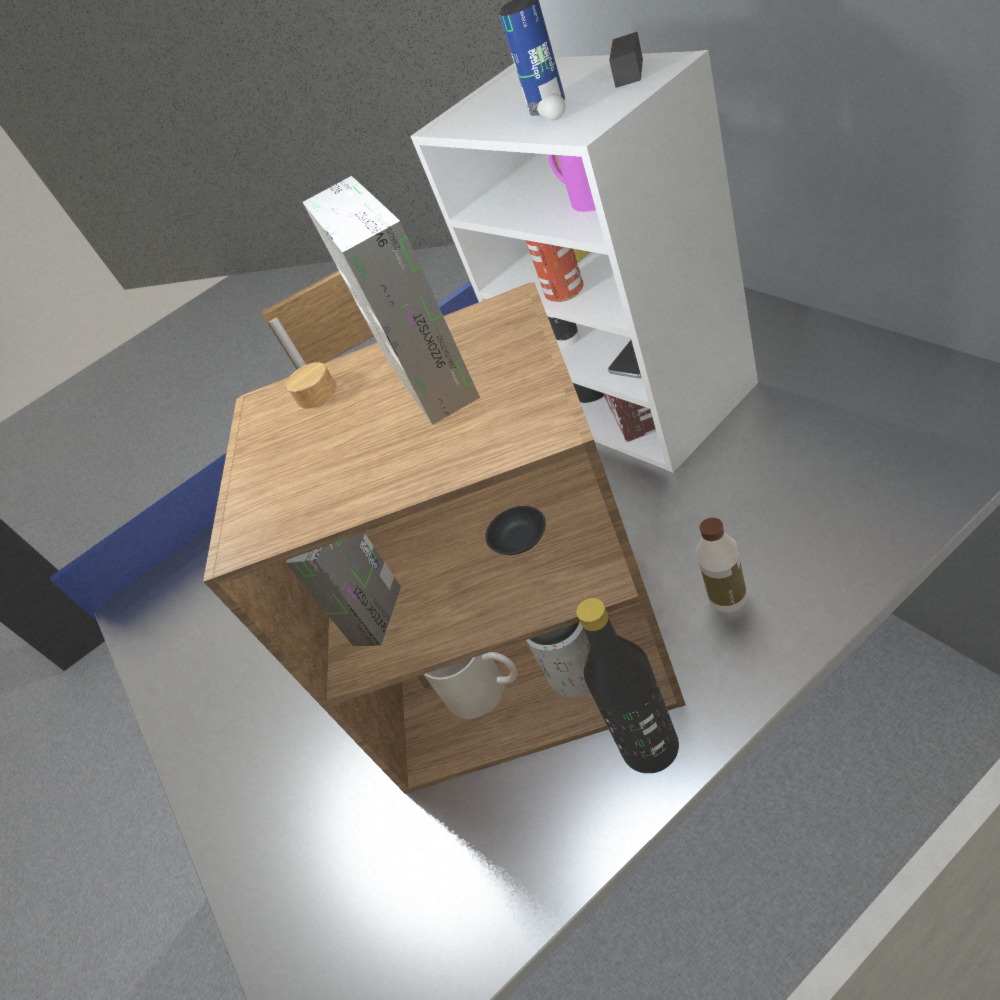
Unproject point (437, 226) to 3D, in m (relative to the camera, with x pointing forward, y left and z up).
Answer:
(4.224, 0.330, 1.444)

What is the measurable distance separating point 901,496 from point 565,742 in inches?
23.81

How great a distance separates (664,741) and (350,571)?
43.0cm

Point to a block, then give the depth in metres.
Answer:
(626, 59), 1.050 metres

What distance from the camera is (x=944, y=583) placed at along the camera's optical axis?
174.7 cm

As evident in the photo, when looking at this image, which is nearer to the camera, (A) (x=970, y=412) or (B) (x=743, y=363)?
(A) (x=970, y=412)

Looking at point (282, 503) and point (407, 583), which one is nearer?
point (282, 503)

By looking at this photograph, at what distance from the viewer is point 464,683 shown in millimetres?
1081

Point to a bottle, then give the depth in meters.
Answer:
(627, 693), 0.881 meters

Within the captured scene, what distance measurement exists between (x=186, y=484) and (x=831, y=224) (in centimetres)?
131.6

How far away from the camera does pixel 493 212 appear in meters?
1.271

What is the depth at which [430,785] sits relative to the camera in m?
1.099

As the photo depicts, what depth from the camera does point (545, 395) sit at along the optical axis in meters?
0.805

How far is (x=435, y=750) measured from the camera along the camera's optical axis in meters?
1.123

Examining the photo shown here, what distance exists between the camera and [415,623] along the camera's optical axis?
976mm

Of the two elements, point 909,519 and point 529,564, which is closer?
point 529,564

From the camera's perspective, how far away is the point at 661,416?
4.182 ft

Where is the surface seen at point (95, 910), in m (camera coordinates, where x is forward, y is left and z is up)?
(2.171, 1.098, -1.114)

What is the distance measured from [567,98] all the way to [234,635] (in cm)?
103.9
